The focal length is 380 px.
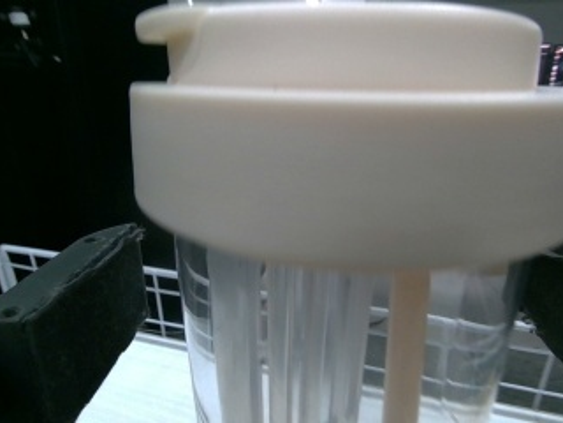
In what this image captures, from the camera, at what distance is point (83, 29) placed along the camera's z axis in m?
1.163

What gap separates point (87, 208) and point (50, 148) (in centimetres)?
22.4

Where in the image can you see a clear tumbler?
[314,344]

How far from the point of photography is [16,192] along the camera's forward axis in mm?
1193

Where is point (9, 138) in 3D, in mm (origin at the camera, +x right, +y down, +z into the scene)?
(-792, -214, 1145)

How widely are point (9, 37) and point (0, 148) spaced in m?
0.308

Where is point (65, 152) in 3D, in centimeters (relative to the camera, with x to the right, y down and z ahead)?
(-68.2, -18.7, 123.9)

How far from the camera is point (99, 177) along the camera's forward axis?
1304 millimetres

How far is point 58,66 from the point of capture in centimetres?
116.4

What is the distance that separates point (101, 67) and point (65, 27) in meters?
0.136

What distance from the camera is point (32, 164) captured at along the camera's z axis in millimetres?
1200

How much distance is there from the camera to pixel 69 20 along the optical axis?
114.8 cm

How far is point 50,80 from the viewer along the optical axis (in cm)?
116.5

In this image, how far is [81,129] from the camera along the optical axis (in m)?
1.238

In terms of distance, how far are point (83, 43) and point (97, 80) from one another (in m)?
0.108
